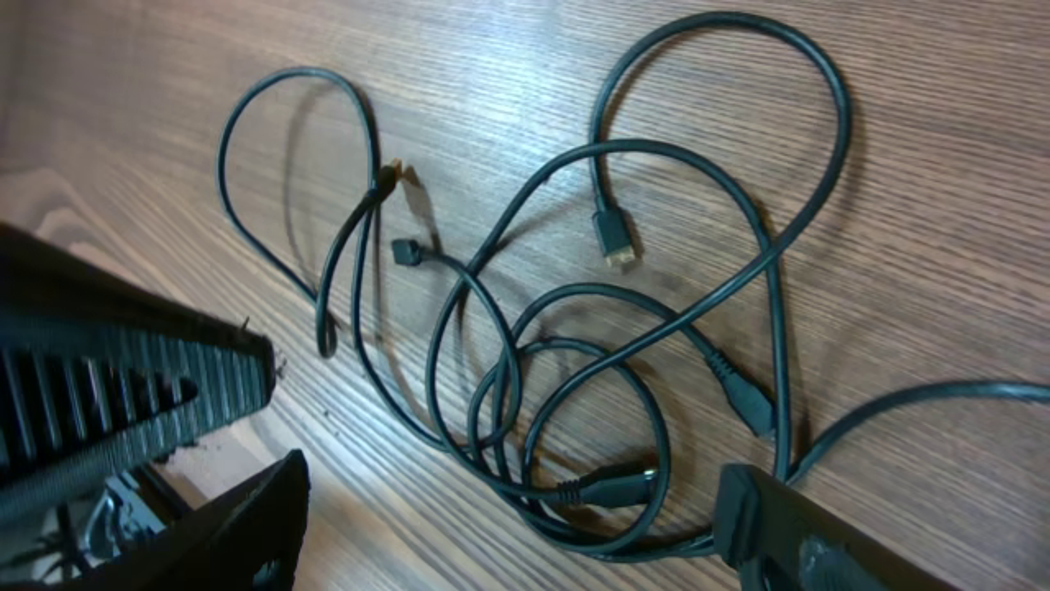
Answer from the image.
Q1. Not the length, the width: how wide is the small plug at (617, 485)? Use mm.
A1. The small plug at (617, 485) measures 18 millimeters across.

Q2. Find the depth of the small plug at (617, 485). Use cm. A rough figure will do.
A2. The distance from the camera to the small plug at (617, 485) is 23 centimeters.

